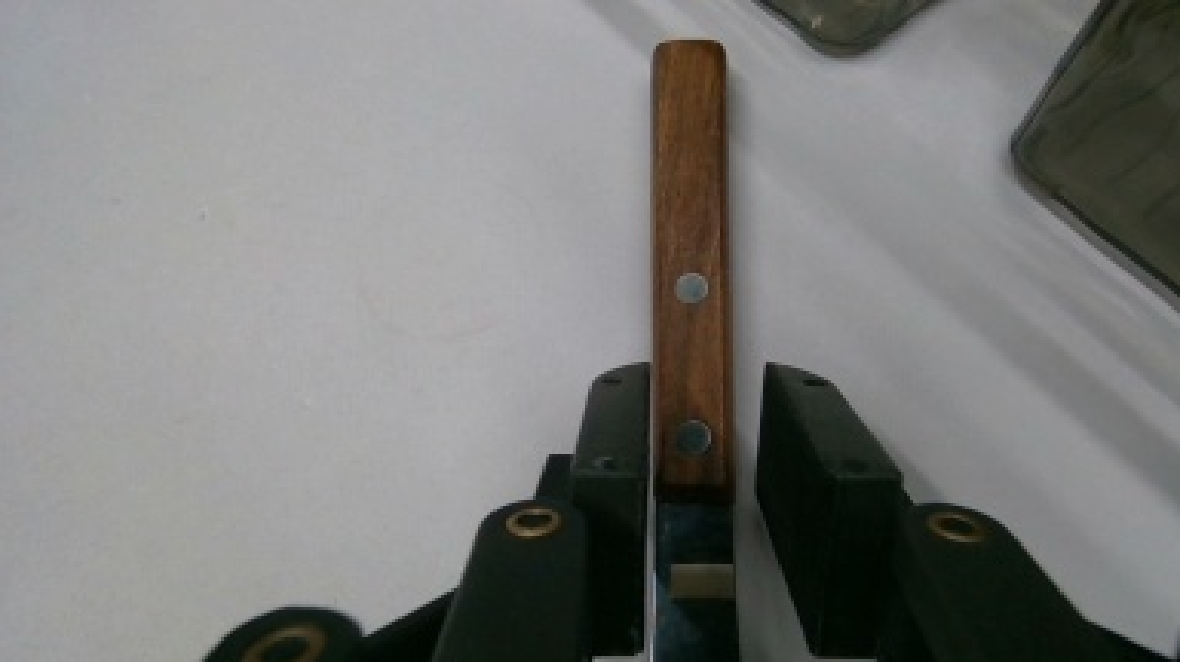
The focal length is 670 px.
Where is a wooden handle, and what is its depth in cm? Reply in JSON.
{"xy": [688, 179], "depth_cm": 12.7}
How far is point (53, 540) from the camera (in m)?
0.120
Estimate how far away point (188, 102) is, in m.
0.160
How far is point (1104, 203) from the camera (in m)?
0.120
